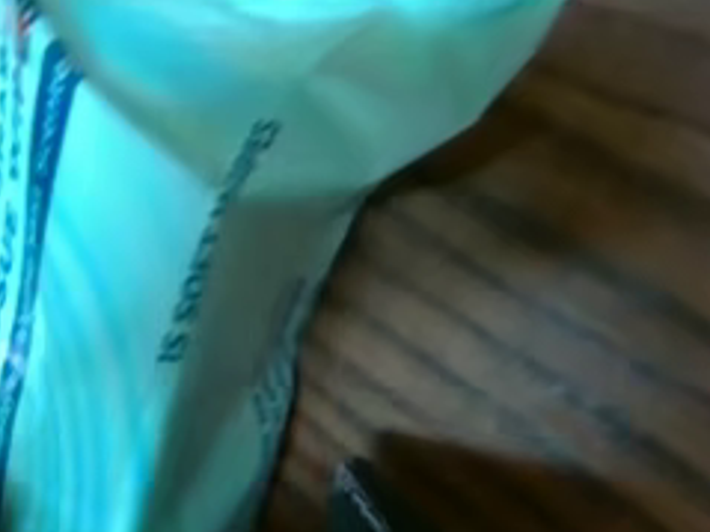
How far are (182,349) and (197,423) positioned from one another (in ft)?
0.033

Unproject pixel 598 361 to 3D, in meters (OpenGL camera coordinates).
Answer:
(0.023, -0.009, -0.103)

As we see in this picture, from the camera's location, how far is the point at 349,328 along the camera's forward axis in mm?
110

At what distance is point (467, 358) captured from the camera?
0.350ft

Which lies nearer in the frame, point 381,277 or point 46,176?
point 46,176

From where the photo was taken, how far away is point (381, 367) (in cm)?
10.9

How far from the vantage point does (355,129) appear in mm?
88

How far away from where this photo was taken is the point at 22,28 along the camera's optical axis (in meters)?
0.079

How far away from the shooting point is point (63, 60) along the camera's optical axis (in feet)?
0.254

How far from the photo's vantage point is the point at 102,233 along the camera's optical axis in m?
0.080

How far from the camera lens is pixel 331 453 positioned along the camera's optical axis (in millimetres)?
111

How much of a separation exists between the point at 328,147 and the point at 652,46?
0.036 metres

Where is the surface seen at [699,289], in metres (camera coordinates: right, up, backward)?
(0.032, -0.002, -0.100)

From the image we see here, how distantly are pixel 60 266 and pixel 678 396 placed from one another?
0.060 metres

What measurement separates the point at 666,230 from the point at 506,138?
0.057ft

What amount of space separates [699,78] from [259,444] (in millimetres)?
58

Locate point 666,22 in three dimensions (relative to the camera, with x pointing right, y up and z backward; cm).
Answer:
(3.0, 2.4, -10.1)

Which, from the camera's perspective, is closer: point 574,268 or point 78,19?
point 78,19

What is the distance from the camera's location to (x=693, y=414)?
101mm
